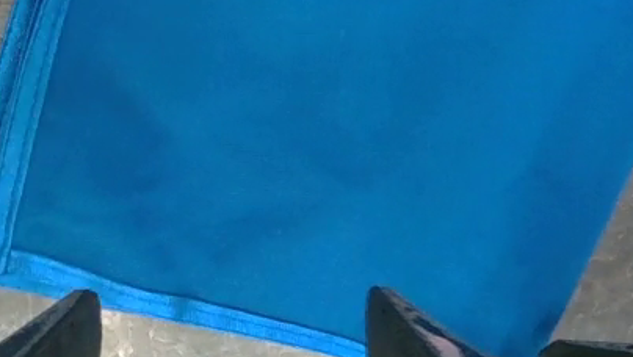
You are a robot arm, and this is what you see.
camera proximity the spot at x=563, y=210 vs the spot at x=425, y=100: the spot at x=425, y=100
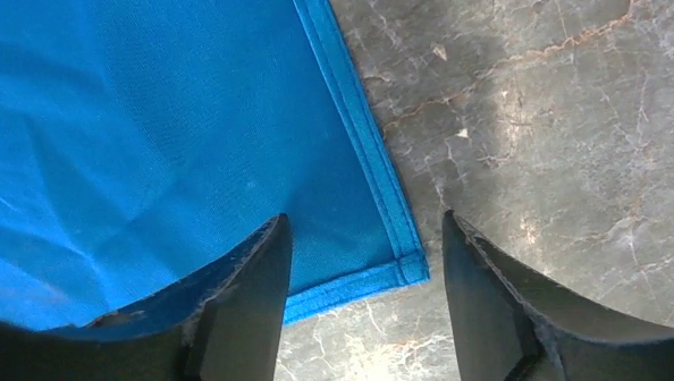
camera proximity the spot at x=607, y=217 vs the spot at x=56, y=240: the spot at x=607, y=217
